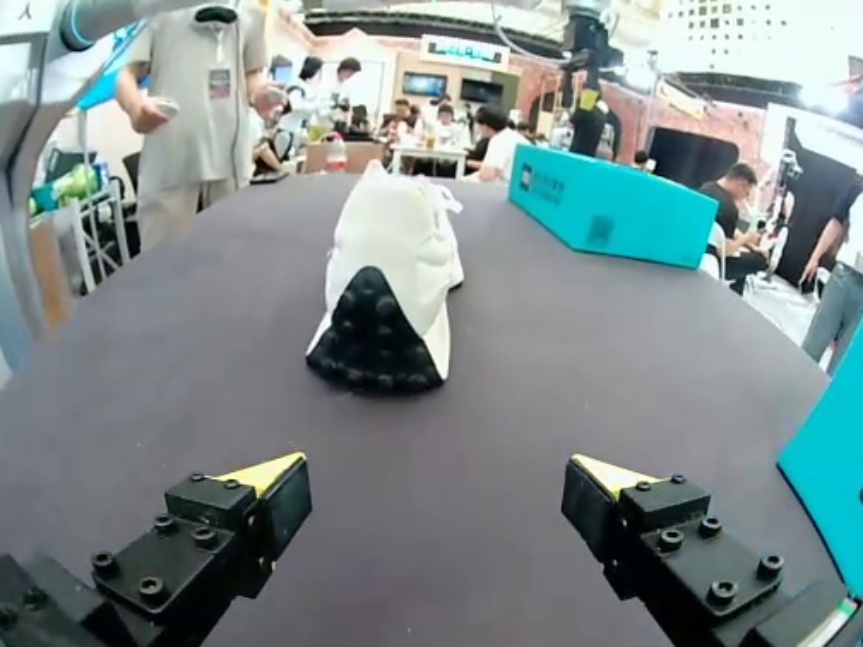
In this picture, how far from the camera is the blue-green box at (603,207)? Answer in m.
0.476
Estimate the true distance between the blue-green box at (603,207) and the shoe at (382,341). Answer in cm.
43.7
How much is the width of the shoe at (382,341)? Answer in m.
0.067
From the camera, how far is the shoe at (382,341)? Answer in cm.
19.3
